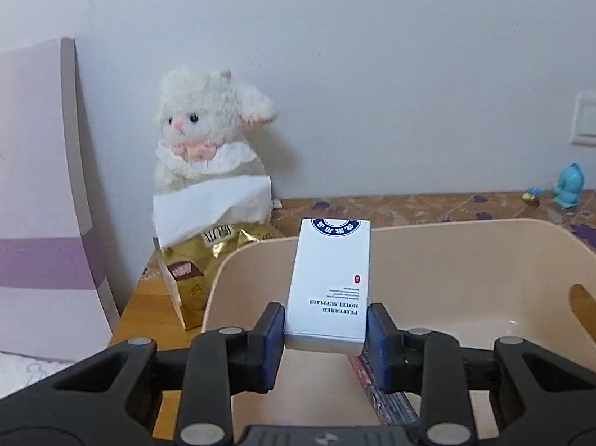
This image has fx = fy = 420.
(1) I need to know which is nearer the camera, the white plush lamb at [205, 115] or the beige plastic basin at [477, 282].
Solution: The beige plastic basin
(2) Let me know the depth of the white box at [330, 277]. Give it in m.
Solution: 0.155 m
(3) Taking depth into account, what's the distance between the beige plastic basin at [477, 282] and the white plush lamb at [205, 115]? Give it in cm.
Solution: 35.0 cm
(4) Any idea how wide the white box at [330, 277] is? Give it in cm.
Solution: 2.8 cm
